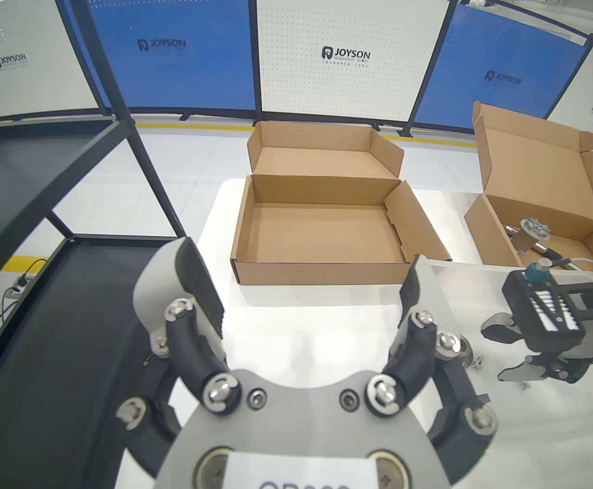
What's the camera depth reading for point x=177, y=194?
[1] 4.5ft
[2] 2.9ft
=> 1
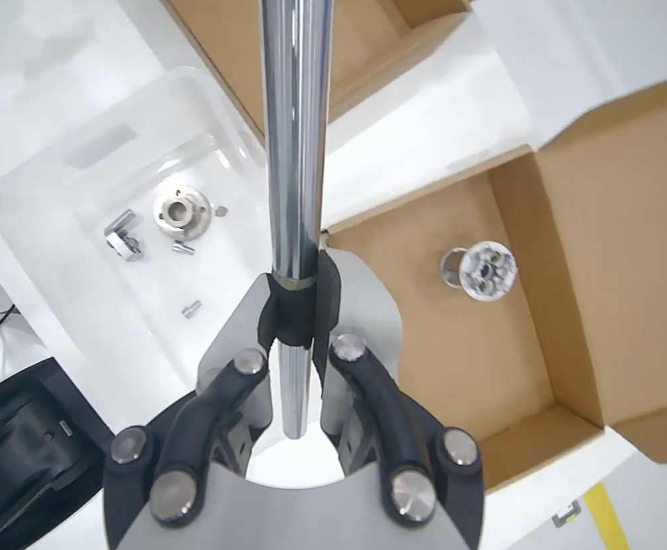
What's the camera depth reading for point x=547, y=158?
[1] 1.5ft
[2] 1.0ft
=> 2
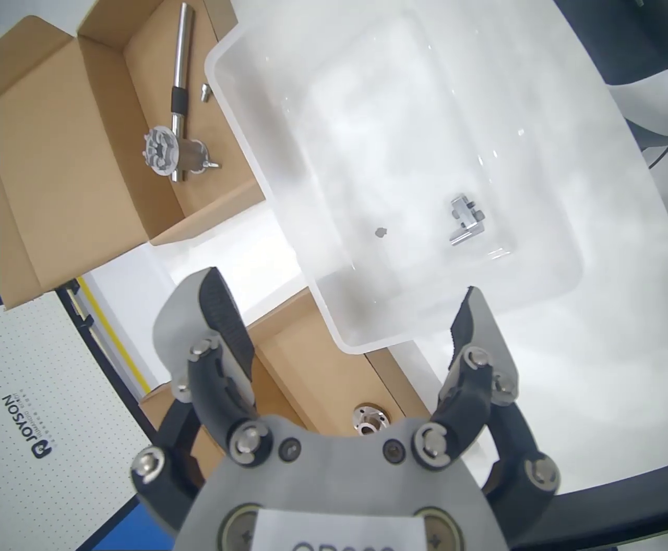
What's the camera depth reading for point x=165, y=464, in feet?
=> 0.2ft.
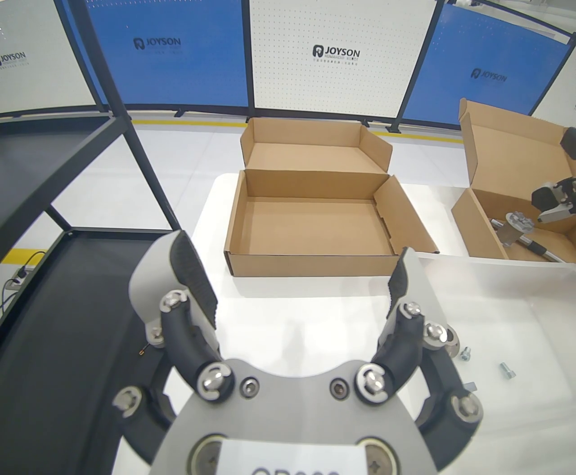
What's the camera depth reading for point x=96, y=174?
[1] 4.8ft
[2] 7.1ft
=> 1
